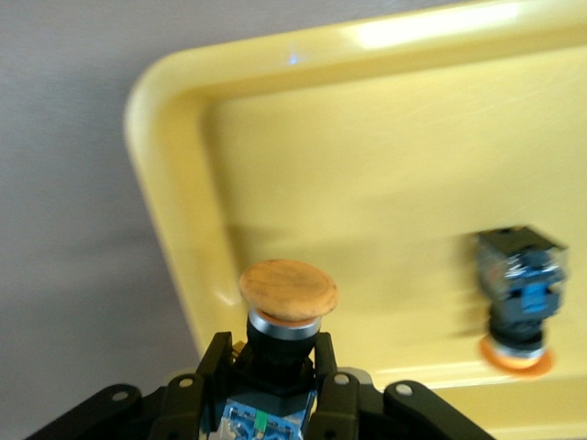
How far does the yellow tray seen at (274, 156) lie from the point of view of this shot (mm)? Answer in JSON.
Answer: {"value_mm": 188}
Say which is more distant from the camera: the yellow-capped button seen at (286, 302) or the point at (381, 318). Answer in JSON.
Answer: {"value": "point at (381, 318)"}
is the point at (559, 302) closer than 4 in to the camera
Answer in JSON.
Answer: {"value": false}
